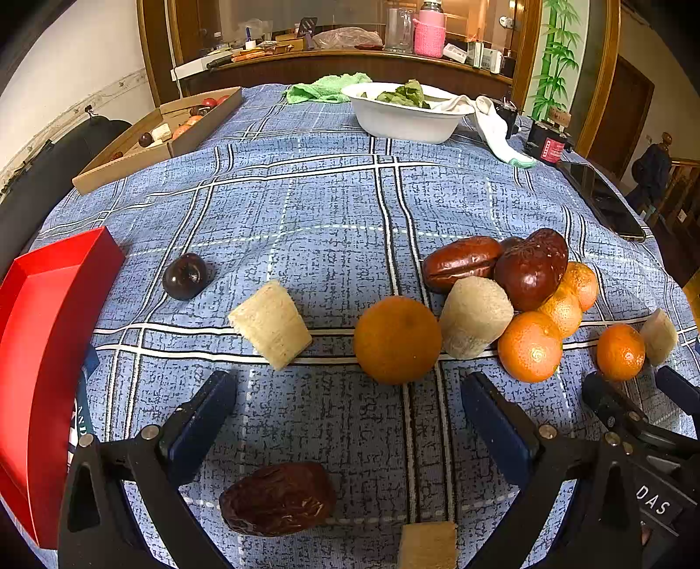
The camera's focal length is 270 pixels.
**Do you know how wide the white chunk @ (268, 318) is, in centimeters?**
3.0 centimeters

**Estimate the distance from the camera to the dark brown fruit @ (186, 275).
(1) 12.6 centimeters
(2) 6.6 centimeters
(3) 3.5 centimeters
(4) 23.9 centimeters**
(1) 12.6 centimeters

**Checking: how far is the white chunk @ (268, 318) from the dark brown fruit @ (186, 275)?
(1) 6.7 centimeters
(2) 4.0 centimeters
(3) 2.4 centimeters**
(1) 6.7 centimeters

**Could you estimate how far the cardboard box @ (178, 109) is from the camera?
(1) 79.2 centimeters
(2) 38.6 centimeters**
(2) 38.6 centimeters

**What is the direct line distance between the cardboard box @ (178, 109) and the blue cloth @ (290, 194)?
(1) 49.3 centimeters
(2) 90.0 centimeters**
(1) 49.3 centimeters

